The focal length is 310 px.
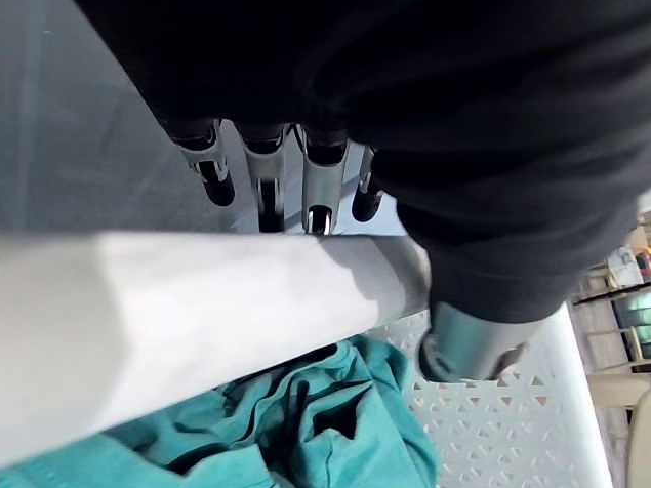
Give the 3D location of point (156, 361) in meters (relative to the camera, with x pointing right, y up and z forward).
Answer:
(-0.036, -0.025, 0.066)

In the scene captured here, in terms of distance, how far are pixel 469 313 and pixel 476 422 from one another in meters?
0.15

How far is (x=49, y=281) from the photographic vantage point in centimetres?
6.2

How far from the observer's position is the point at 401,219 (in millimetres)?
83

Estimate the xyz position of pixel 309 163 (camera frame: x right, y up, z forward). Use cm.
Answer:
(-0.7, 3.5, 13.7)

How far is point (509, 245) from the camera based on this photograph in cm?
6.5

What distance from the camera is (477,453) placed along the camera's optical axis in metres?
0.19

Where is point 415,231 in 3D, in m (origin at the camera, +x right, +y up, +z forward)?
(0.023, 0.003, 0.079)

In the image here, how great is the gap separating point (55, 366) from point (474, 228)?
0.275ft

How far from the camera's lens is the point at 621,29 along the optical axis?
3.6cm

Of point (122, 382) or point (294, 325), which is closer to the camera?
point (122, 382)

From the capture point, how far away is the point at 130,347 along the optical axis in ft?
0.21

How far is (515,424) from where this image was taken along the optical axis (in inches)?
7.06

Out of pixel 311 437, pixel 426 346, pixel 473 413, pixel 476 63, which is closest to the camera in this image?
pixel 476 63

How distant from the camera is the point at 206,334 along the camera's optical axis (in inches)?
2.87

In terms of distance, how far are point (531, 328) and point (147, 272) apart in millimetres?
105

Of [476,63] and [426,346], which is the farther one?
[426,346]

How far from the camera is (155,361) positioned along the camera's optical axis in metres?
0.07

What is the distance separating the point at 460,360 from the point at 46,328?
0.11m

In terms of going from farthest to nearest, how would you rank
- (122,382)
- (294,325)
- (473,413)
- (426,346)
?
(473,413), (426,346), (294,325), (122,382)

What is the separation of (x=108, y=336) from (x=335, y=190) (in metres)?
0.11

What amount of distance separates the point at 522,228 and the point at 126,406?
0.09 m
